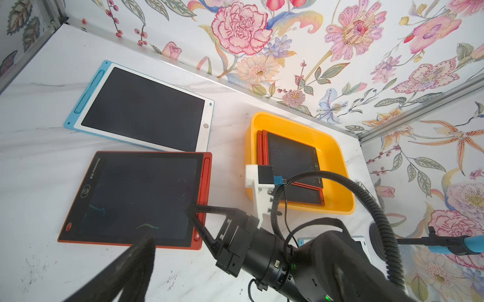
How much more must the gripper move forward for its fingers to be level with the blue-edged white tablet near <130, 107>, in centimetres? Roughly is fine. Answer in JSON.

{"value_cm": 33}

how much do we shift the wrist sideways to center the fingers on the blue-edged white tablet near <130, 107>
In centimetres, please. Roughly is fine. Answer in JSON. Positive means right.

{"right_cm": -26}

